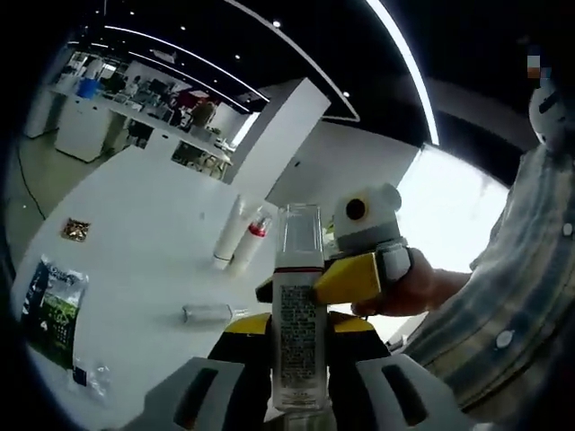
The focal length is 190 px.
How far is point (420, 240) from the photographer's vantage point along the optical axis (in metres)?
2.048

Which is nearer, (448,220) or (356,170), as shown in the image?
(448,220)

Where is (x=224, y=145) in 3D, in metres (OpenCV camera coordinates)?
(-1.858, -2.111, 4.363)

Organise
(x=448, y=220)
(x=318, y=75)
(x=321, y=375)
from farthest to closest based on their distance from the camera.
(x=318, y=75) → (x=448, y=220) → (x=321, y=375)

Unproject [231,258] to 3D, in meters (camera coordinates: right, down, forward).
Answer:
(-0.149, 0.072, 0.419)

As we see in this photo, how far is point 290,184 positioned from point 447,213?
277.8cm

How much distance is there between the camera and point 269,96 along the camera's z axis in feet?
13.155

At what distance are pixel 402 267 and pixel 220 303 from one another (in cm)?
32.0

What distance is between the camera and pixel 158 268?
28.2cm

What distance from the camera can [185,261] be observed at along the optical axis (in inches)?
13.90

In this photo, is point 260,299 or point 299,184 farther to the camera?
point 299,184

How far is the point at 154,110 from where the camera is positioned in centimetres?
211.5

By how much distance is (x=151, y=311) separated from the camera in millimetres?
203

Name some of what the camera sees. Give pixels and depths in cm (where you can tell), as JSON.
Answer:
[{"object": "labelled bottle", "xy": [297, 336], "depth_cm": 8.4}, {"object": "white tube", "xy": [230, 233], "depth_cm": 37.7}, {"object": "green packet", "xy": [52, 311]}, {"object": "red-collared bottle", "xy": [252, 238], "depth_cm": 40.3}, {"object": "white table", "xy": [145, 252], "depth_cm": 28.7}, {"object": "small clear bottle", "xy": [208, 313]}]

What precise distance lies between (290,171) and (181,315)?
368.1 cm

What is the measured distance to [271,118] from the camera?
240.6 cm

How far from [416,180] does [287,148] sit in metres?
1.998

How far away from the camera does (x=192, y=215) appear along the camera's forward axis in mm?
540
